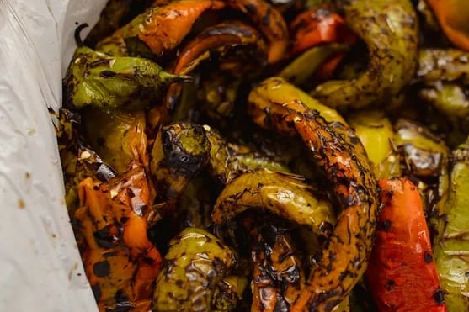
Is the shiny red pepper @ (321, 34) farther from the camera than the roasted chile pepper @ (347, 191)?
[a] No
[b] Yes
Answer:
[b] Yes
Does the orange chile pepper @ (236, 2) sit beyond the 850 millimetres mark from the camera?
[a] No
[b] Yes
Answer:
[a] No
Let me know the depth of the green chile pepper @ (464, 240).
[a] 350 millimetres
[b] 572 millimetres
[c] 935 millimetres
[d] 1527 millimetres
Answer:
[b] 572 millimetres
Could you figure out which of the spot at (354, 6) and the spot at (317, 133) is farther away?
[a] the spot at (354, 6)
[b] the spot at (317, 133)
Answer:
[a] the spot at (354, 6)
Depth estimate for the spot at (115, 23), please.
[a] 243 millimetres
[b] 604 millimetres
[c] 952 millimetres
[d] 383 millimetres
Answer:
[b] 604 millimetres
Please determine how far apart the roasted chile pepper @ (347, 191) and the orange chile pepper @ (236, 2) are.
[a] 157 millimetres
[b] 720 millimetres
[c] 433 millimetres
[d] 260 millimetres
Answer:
[a] 157 millimetres
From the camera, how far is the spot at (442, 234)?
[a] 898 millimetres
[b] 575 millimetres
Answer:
[b] 575 millimetres
